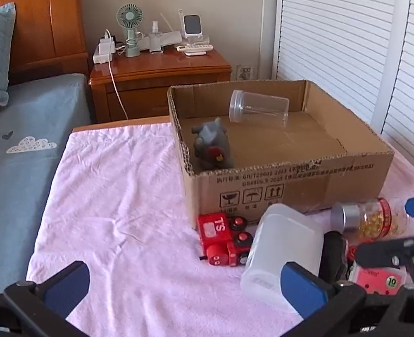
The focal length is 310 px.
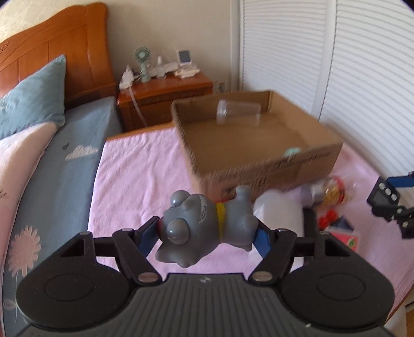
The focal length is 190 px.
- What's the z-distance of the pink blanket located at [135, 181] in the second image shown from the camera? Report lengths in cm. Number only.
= 32.7
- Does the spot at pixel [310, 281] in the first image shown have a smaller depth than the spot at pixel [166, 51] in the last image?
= Yes.
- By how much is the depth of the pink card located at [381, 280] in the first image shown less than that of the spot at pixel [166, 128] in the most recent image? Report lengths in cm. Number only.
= 22.1
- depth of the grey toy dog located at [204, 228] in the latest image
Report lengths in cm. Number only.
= 11.4
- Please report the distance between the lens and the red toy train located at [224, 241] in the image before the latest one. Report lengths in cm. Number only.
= 28.4
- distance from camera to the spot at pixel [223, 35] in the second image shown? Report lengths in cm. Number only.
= 109.6
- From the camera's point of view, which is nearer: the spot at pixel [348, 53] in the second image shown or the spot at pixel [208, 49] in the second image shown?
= spot at pixel [348, 53] in the second image shown
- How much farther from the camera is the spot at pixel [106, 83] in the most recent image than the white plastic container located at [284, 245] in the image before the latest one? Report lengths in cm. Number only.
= 64.6
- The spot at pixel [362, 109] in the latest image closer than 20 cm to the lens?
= No.
